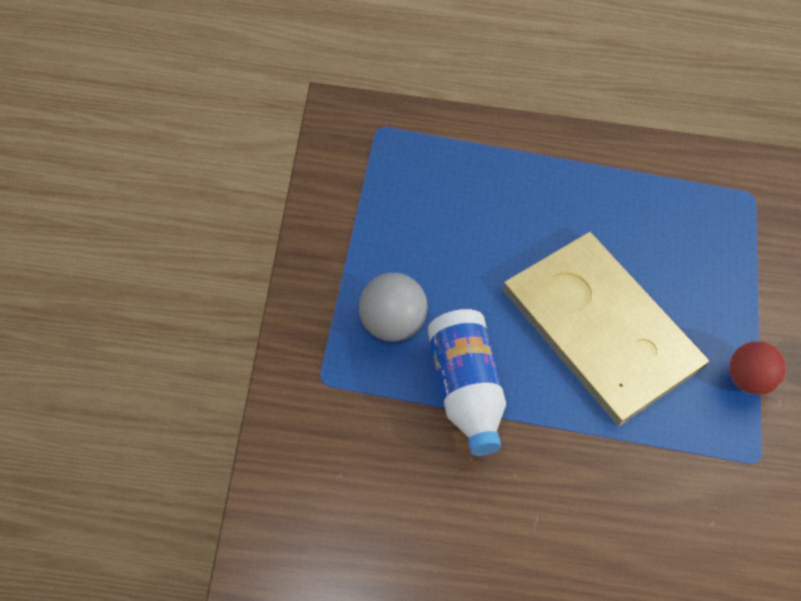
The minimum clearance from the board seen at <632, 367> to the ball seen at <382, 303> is 10 cm.
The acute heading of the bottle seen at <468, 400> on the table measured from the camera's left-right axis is 79°.
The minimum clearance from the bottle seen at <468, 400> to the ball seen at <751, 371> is 25 cm.
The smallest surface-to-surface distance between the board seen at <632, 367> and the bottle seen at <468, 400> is 6 cm.
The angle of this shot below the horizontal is 59°.
